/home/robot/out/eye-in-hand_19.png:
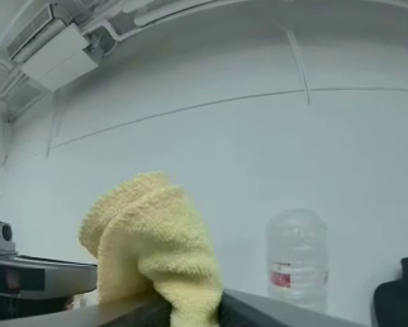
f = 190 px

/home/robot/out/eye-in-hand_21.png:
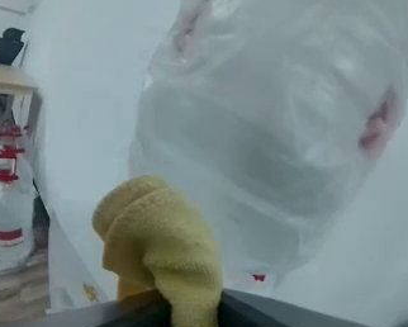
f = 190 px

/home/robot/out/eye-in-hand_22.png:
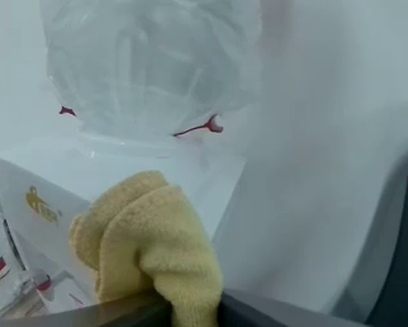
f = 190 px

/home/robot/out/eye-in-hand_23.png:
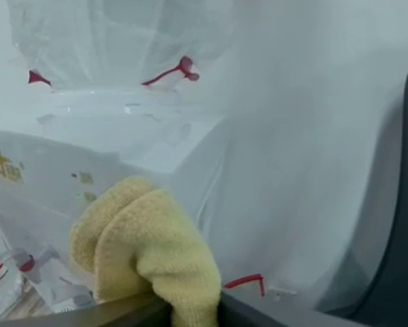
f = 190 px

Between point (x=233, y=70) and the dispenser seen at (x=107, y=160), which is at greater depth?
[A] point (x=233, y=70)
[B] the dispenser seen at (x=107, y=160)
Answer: [A] point (x=233, y=70)
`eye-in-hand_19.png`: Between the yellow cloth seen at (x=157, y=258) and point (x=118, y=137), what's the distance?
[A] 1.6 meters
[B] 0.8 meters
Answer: [A] 1.6 meters
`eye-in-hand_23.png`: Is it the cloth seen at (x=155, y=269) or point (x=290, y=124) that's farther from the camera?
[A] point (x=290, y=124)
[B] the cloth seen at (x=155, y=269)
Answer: [A] point (x=290, y=124)
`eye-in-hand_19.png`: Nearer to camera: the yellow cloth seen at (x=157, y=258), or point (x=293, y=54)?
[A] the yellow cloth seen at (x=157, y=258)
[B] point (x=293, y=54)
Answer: [A] the yellow cloth seen at (x=157, y=258)
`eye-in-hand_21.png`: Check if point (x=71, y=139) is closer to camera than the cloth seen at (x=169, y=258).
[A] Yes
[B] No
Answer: [B] No
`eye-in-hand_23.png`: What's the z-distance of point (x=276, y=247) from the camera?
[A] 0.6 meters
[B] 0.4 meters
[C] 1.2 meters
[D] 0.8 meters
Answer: [B] 0.4 meters
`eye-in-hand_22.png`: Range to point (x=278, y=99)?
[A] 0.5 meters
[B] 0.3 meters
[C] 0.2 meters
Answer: [B] 0.3 meters
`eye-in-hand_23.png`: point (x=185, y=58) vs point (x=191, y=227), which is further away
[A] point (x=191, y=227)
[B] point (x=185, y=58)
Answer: [B] point (x=185, y=58)
